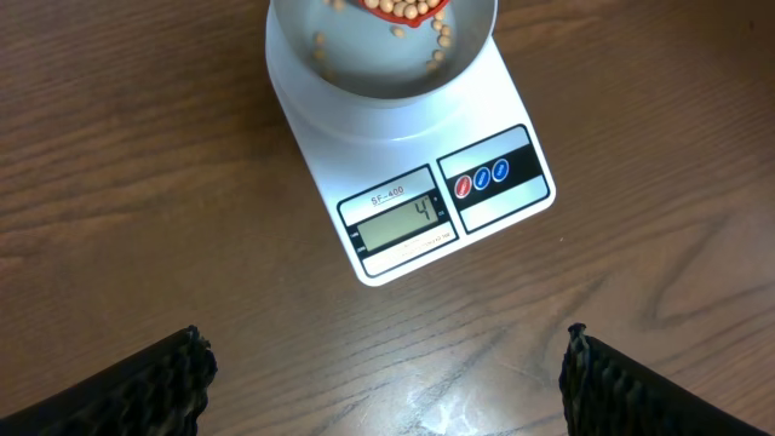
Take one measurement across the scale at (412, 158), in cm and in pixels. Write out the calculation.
Real span ≈ 15.2 cm
Edges: (302, 155), (505, 66)
Span in pixels = sqrt((505 - 302)^2 + (155 - 66)^2) = 222 px
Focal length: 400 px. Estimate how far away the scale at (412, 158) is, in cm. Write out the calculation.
Distance = focal length * real span / span in pixels = 400 * 15.2 / 222 = 27.4 cm
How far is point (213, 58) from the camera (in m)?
0.278
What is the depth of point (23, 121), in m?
0.264
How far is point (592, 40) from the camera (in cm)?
30.4
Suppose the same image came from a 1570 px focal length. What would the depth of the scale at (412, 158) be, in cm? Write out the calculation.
Distance = focal length * real span / span in pixels = 1570 * 15.2 / 222 = 107.5 cm
